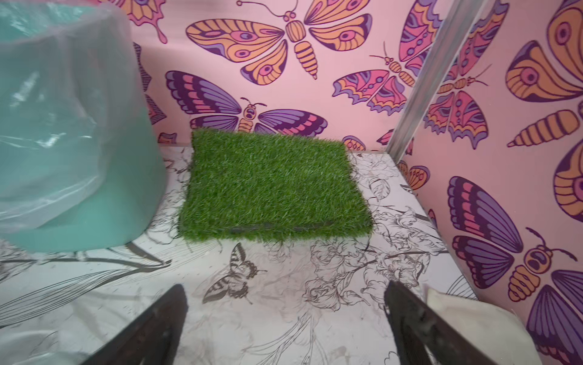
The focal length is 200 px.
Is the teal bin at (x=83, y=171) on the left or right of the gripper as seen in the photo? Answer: Relative to the end effector, the teal bin at (x=83, y=171) falls on the left.
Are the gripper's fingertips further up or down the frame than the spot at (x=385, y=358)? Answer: In the frame, the gripper's fingertips appear further up.
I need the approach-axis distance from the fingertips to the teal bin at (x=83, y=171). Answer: The approach-axis offset between the TCP and the teal bin at (x=83, y=171) is 0.127 meters.
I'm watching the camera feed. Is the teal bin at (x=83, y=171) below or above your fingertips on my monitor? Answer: The teal bin at (x=83, y=171) appears above the fingertips in the image.
